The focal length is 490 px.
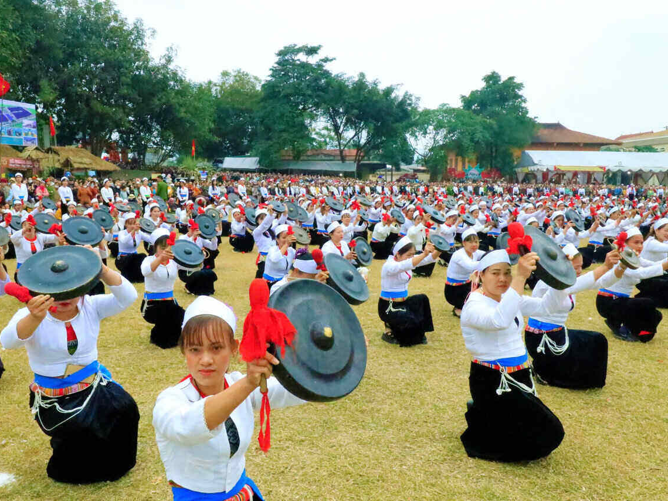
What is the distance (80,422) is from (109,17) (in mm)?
42071

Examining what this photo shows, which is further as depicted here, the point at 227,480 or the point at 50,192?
the point at 50,192

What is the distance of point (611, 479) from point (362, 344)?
10.3ft

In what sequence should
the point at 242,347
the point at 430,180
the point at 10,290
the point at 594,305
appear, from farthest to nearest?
the point at 430,180
the point at 594,305
the point at 10,290
the point at 242,347

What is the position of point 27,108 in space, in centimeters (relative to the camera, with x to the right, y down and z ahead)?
(-1799, -836, 2833)

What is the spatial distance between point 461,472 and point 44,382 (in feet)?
11.3

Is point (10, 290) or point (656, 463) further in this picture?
point (656, 463)

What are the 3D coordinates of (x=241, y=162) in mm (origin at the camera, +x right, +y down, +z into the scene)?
(-11485, -10919, 60363)

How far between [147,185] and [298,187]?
1156 centimetres

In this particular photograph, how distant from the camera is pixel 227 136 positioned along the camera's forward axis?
67.9 meters

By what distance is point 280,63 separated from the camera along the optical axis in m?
53.3

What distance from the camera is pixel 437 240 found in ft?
33.0

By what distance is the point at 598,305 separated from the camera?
828 centimetres

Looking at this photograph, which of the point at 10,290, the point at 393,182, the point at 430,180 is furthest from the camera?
the point at 430,180

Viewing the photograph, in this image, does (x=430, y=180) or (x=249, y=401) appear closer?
(x=249, y=401)

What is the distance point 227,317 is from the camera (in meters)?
2.25

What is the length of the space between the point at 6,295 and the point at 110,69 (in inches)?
1311

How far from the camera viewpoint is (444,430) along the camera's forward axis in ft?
16.4

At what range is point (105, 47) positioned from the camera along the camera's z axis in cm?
3737

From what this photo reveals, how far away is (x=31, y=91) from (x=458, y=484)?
41575mm

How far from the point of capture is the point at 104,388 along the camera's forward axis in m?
3.86

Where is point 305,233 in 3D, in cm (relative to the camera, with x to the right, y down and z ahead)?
(-61, -37, 1051)

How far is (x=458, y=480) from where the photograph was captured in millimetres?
4120
